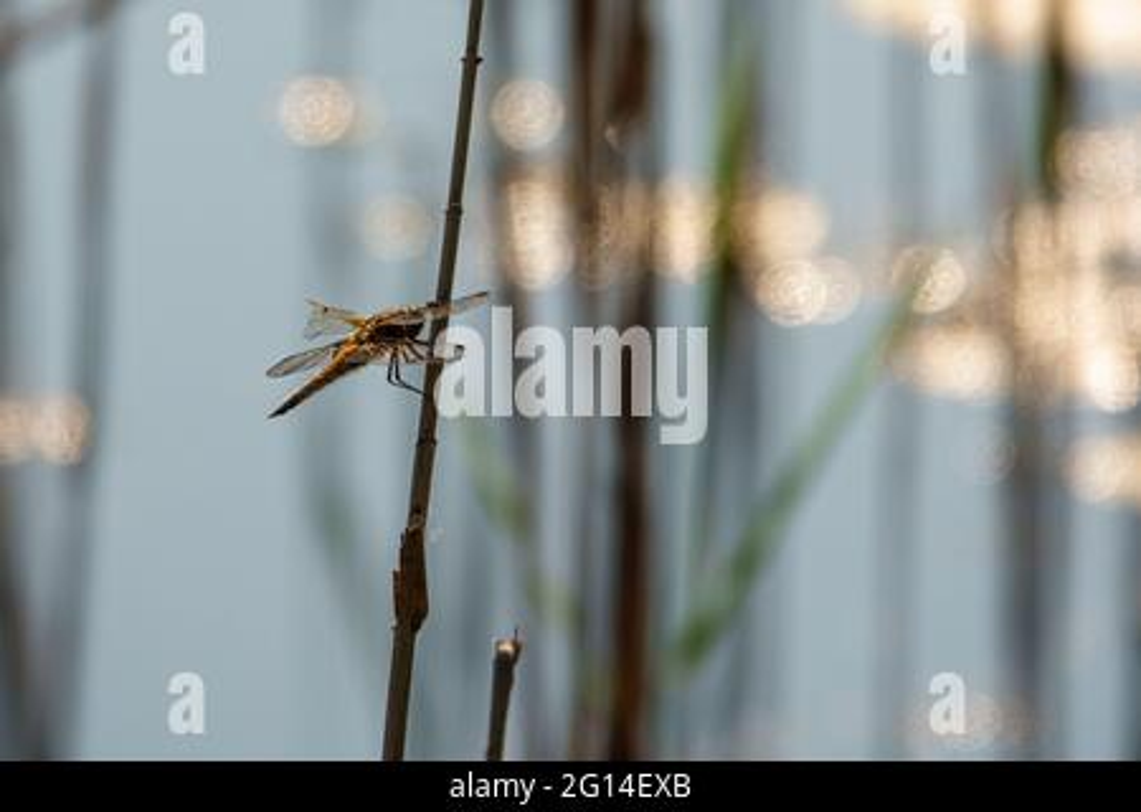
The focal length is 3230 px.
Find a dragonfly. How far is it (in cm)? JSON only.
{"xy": [368, 343], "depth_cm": 65.7}
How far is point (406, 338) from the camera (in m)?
0.663
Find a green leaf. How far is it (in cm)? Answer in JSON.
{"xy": [782, 503], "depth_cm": 87.3}
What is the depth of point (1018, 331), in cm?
109.7
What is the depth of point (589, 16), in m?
0.830
